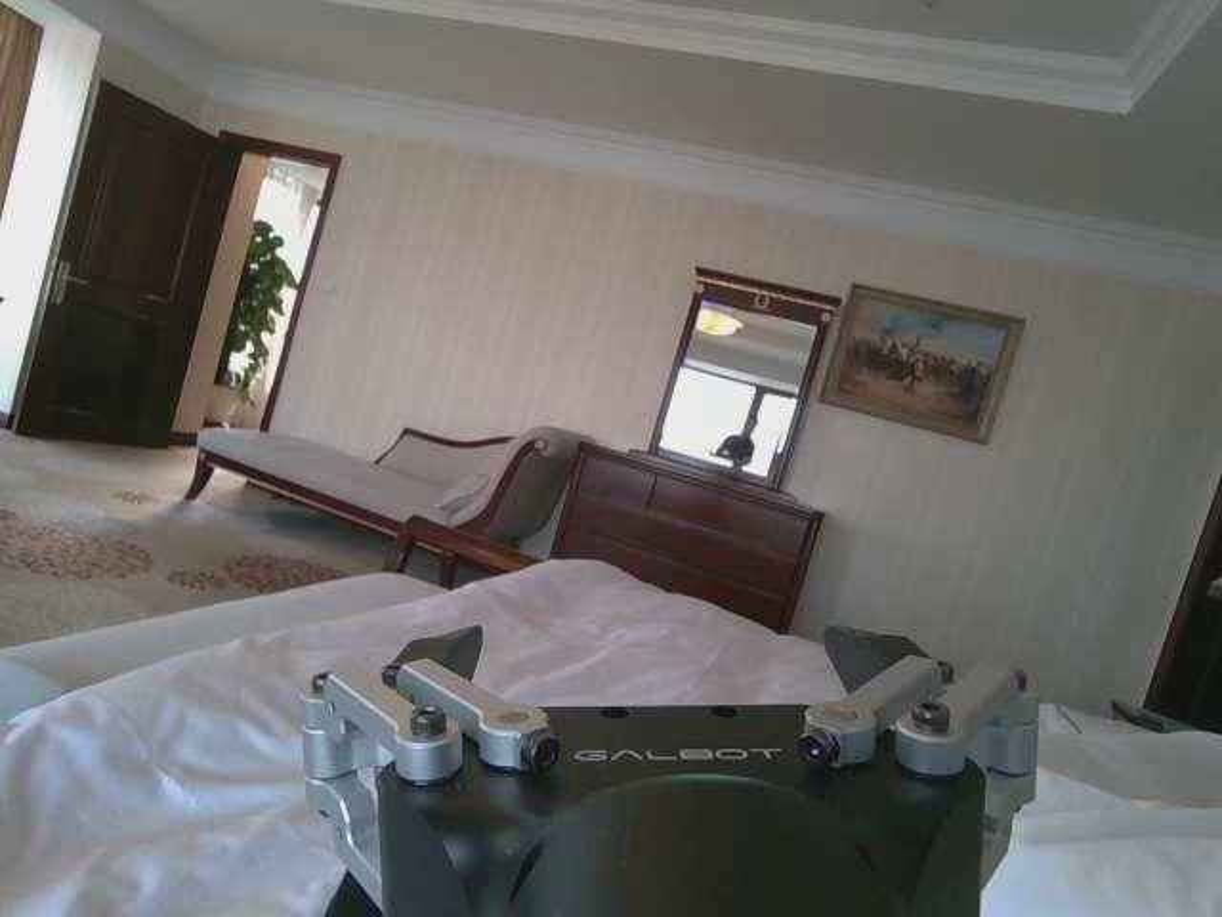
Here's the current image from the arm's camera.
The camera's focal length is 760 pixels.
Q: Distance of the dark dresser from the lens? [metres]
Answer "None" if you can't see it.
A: 3.35 meters
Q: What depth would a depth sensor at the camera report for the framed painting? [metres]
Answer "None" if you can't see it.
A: 3.54 meters
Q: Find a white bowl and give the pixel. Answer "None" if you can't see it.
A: None
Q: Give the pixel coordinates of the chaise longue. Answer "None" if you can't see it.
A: (344,476)
